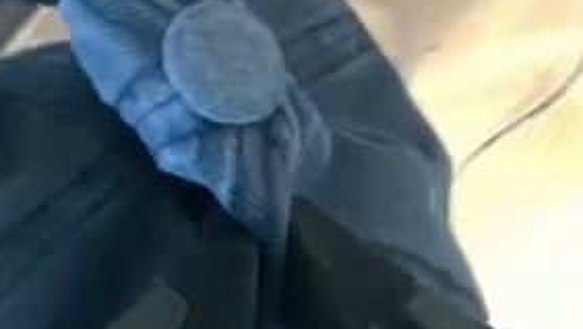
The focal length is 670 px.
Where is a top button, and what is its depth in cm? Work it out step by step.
Location: (224, 61)
Opposite edges: (176, 15), (271, 110)
Span in pixels = sqrt((271 - 176)^2 + (110 - 15)^2) = 134 px
True span: about 2.2 cm
Distance = focal length * true span / span in pixels = 670 * 2.2 / 134 = 11.0 cm
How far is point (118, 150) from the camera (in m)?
0.13
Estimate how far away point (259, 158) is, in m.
0.10
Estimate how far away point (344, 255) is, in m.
0.08
